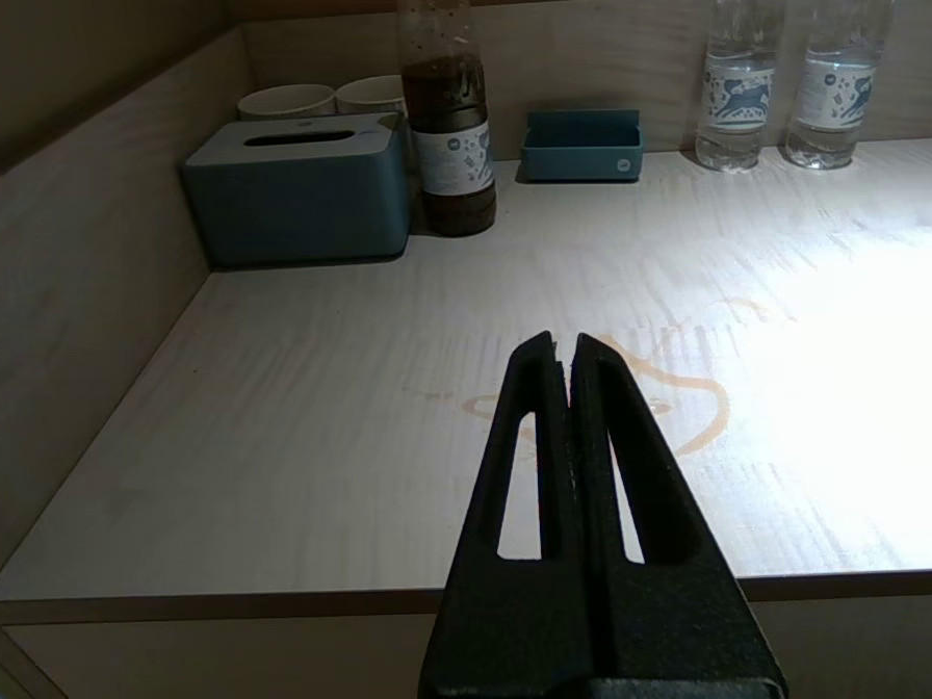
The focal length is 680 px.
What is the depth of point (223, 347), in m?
0.479
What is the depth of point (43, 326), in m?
0.372
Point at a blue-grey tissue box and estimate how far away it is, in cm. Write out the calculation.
Location: (295, 185)
Edges: (188, 199), (406, 184)
Span in pixels = √((406 − 188)² + (199 − 184)²) = 219 px
Real span ≈ 16.8 cm
Depth = focal length × real span / span in pixels = 680 × 16.8 / 219 = 52.2 cm
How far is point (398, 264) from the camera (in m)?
0.555
